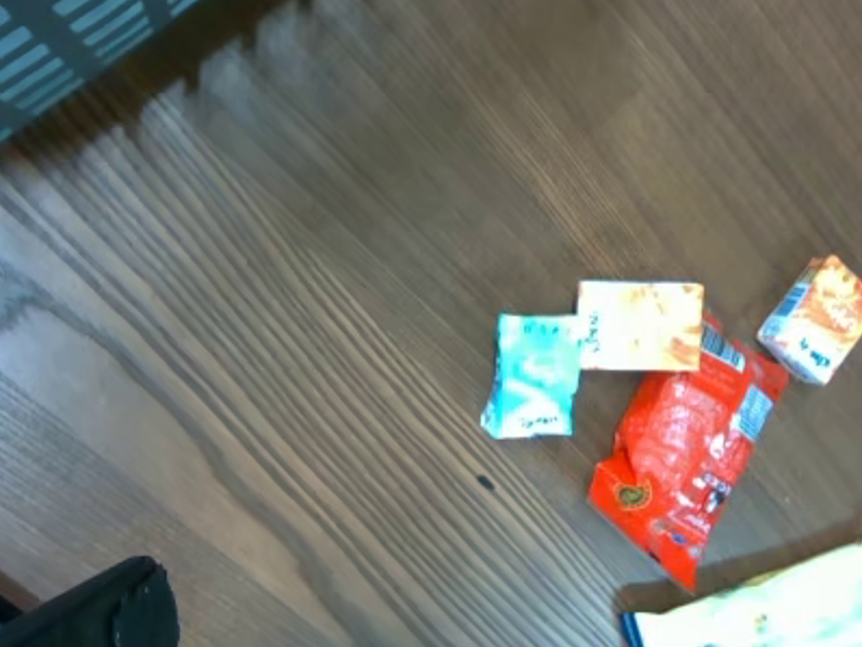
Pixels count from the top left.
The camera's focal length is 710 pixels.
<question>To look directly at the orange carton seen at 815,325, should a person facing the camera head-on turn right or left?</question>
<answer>Left</answer>
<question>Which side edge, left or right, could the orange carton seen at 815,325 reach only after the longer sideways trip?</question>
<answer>Left</answer>
